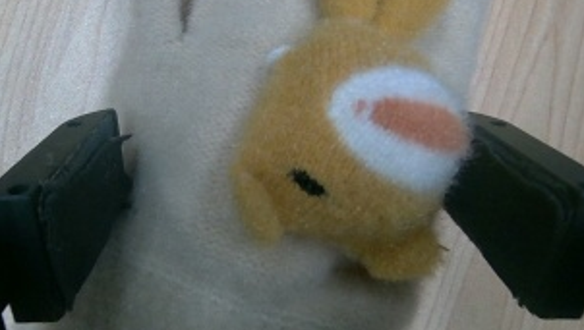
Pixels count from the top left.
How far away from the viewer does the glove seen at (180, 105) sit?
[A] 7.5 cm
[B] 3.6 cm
[A] 7.5 cm
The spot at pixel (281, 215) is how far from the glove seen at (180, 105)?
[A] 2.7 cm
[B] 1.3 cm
[A] 2.7 cm
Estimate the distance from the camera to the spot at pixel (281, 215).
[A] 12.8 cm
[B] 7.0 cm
[B] 7.0 cm
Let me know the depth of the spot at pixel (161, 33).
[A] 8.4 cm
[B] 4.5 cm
[A] 8.4 cm
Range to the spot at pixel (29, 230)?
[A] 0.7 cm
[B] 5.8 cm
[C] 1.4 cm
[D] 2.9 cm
[B] 5.8 cm
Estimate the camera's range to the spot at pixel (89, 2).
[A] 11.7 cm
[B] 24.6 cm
[A] 11.7 cm
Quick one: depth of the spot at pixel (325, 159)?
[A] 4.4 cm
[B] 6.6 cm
[B] 6.6 cm
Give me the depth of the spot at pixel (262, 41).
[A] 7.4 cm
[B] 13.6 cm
[A] 7.4 cm
